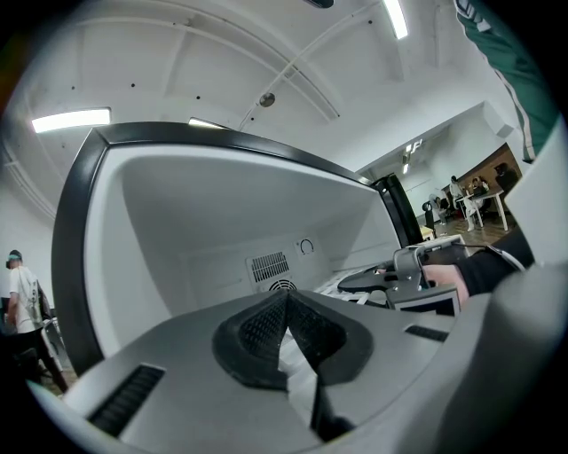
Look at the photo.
Query: Need to know if the surface at (358, 222) is further from the camera than the surface at (190, 174).
Result: yes
Query: what depth is the surface at (374, 294) at
(Unit: cm) Leave out the unit.
Result: 15.7
Query: For my depth test, please say which of the surface at (344, 182) and the surface at (304, 327) is the farther object.
Result: surface at (344, 182)
